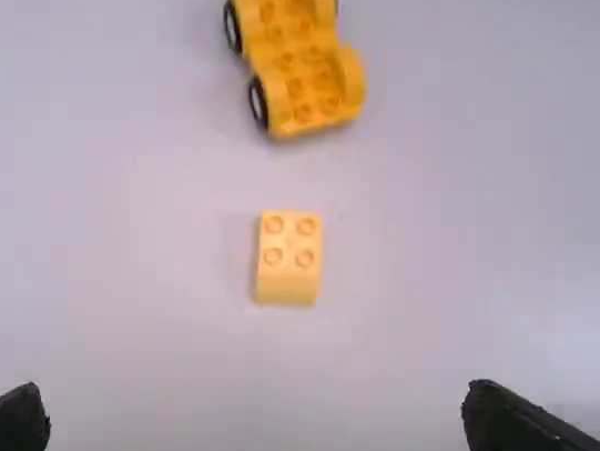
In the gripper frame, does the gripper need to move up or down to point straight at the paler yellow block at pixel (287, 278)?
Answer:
Down.
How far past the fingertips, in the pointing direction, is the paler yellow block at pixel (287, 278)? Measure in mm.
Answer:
118 mm.
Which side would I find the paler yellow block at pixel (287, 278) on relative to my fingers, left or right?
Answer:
Right.
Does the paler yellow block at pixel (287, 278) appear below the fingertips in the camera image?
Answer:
No.
